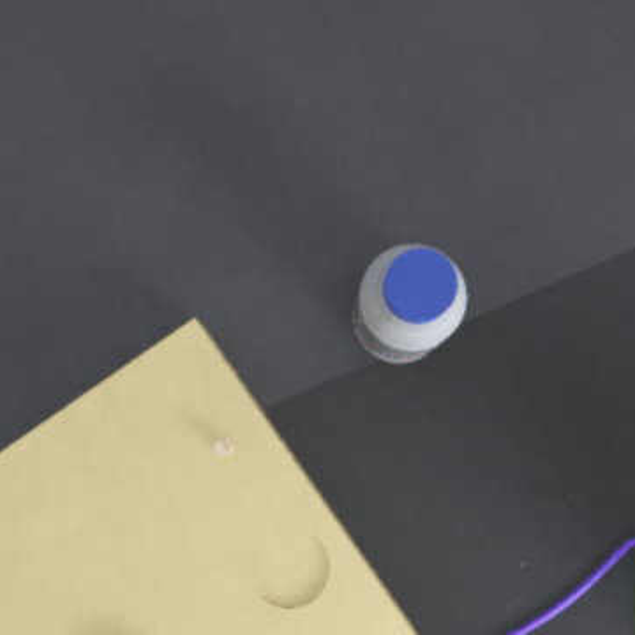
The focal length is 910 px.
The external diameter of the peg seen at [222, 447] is 0.3 inches.
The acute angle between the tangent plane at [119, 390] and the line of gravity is 90°.
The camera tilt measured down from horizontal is 82°.
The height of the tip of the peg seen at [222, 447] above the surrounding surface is 0.4 inches.
